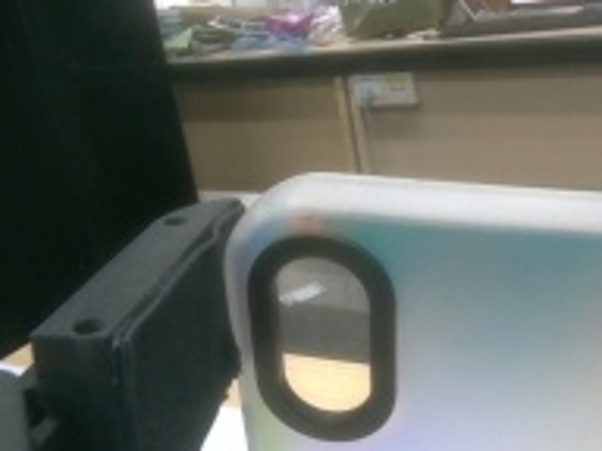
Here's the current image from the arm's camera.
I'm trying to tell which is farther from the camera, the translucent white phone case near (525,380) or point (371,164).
point (371,164)
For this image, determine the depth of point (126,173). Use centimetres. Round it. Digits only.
160
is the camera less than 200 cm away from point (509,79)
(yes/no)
Yes
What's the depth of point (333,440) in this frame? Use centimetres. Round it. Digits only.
9
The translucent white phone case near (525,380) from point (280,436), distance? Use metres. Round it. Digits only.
0.03
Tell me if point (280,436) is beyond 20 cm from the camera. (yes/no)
No
